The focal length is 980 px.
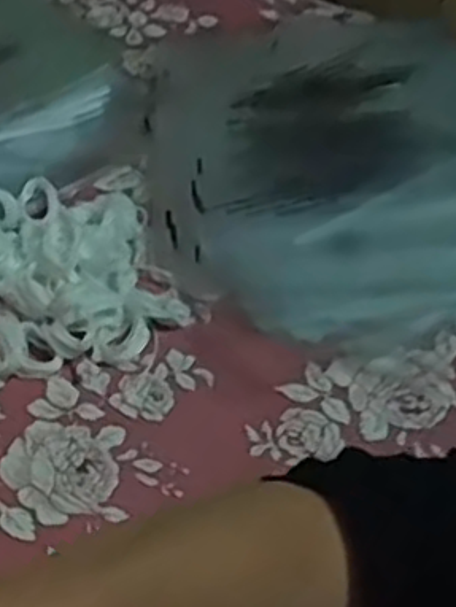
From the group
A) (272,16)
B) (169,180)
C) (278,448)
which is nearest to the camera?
(278,448)

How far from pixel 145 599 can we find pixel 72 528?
115mm

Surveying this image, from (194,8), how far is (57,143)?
0.164 metres

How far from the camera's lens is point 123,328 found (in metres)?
0.528

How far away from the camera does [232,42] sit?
2.306 feet

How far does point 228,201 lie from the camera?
59.0cm

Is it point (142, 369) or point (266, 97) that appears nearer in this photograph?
point (142, 369)

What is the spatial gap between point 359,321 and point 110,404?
140 mm

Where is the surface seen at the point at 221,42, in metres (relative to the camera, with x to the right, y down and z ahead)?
(-0.006, -0.181, 0.701)

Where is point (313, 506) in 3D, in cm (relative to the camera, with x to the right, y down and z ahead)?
(3.1, 7.3, 35.3)

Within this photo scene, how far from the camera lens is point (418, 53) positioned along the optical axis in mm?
662

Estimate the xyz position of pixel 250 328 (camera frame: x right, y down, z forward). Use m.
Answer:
(0.012, 0.014, 0.538)

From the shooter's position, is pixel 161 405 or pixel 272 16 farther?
pixel 272 16

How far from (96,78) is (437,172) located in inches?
9.31

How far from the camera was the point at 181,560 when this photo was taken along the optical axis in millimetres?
354

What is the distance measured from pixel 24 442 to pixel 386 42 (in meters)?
0.369

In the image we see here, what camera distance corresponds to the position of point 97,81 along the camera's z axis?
0.665 meters

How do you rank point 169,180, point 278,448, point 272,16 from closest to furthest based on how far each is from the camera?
point 278,448
point 169,180
point 272,16

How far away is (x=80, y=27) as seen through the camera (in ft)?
2.350

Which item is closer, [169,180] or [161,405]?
[161,405]

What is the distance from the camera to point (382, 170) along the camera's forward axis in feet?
1.979

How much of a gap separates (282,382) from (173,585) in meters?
0.181

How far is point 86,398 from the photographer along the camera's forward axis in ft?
1.665
